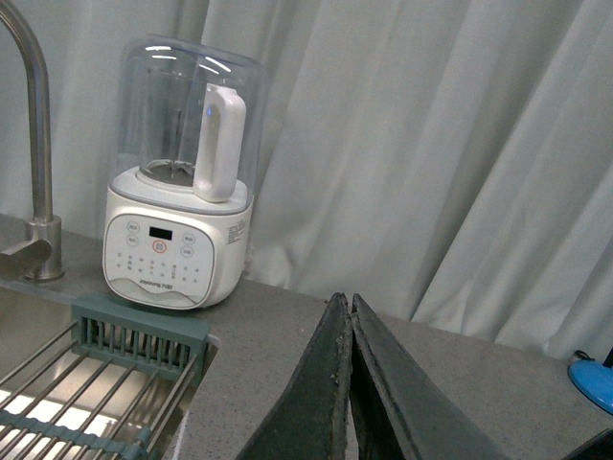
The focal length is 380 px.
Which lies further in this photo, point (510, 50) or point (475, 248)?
point (475, 248)

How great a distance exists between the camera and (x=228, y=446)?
0.39 metres

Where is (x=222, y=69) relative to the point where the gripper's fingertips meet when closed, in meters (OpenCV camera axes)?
(-0.116, -0.228, 0.379)

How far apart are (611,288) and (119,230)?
2.609 ft

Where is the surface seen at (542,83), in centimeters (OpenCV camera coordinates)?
(34.2, -21.9, 54.7)

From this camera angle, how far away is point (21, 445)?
413mm

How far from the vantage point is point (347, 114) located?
0.62 meters

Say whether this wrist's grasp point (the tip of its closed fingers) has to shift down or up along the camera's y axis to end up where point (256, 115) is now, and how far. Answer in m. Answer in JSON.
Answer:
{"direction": "up", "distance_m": 0.186}

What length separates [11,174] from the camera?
68.7 centimetres

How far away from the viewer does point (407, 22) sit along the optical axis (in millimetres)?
554

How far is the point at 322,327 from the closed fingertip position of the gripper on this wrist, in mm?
22

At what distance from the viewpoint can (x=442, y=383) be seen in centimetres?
56.0

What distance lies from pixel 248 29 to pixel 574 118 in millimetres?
518

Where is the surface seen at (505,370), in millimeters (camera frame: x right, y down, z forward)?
(332, 226, 632)

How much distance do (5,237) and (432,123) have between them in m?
0.73

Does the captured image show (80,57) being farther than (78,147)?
No

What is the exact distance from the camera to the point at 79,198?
69.2 cm

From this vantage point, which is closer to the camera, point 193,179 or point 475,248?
point 193,179

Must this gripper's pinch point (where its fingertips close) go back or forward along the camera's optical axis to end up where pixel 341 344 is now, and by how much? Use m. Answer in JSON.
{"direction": "back", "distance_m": 0.026}

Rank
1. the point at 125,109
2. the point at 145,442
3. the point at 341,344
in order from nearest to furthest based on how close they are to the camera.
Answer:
the point at 341,344
the point at 145,442
the point at 125,109

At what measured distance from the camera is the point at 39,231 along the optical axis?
52.7 centimetres

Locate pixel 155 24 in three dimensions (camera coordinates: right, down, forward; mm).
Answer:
(-232, -325, 584)

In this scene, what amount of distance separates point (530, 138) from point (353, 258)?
1.092 feet

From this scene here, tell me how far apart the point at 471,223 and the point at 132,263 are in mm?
522

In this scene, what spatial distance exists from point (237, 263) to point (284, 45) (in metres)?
0.35

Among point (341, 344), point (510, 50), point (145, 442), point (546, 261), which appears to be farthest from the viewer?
point (546, 261)

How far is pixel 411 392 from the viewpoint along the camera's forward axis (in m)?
0.07
